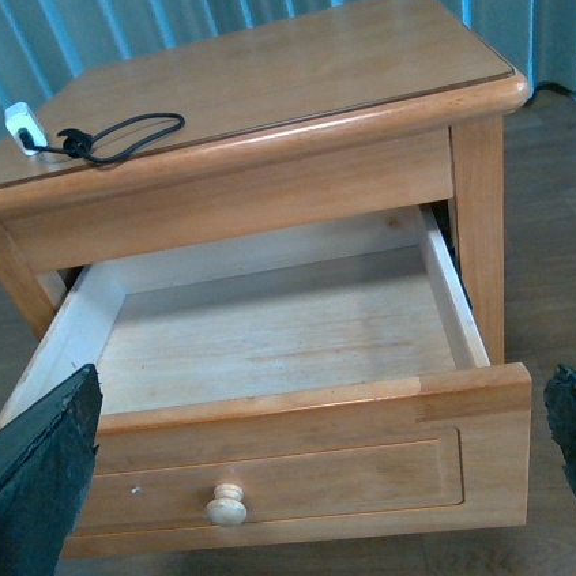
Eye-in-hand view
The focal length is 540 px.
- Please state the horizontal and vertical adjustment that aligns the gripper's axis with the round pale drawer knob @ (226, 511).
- 3.3 centimetres left, 22.3 centimetres down
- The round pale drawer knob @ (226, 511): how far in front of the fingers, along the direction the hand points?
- approximately 12.7 centimetres
